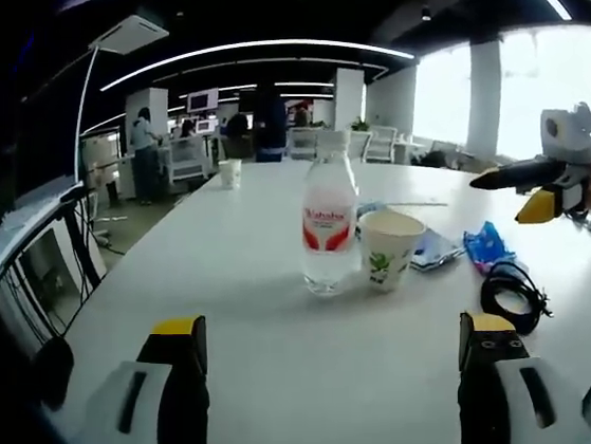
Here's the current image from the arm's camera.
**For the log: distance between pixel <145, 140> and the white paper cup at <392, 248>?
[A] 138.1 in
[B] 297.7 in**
[A] 138.1 in

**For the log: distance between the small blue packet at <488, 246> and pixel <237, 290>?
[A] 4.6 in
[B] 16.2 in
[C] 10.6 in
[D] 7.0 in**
[B] 16.2 in

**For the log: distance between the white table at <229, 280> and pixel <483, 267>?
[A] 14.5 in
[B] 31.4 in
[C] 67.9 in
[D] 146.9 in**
[A] 14.5 in

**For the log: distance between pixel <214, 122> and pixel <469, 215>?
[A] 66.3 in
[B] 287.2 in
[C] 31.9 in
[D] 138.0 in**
[D] 138.0 in

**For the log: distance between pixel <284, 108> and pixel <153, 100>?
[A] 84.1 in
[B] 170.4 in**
[B] 170.4 in

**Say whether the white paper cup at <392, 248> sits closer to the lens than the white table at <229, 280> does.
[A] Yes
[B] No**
[A] Yes

